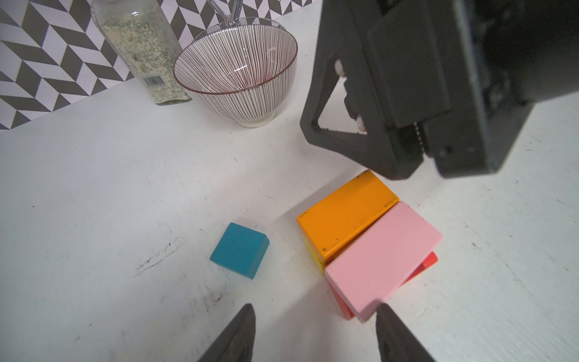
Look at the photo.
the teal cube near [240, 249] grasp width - 3.3 centimetres
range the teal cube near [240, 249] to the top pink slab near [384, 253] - 9.6 centimetres
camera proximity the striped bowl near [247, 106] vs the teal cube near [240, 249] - the teal cube
